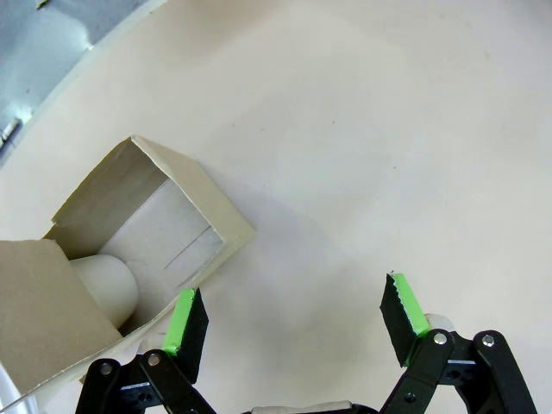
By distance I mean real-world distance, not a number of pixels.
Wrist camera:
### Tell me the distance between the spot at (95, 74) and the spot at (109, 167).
roughly 182 mm

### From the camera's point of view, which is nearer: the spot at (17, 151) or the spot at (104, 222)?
the spot at (104, 222)

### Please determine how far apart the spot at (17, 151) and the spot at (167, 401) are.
roughly 386 mm

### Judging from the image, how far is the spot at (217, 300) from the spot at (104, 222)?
roughly 113 mm

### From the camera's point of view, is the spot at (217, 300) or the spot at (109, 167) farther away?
the spot at (217, 300)

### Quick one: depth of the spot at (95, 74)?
roughly 278 mm

